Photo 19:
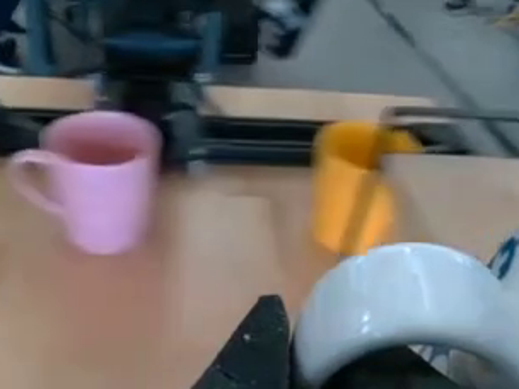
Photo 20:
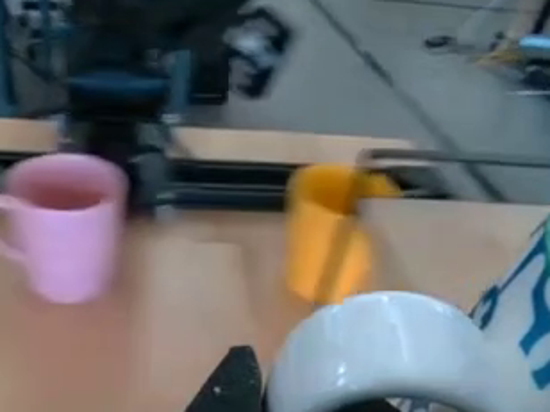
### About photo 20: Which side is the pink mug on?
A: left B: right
A

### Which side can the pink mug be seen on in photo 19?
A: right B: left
B

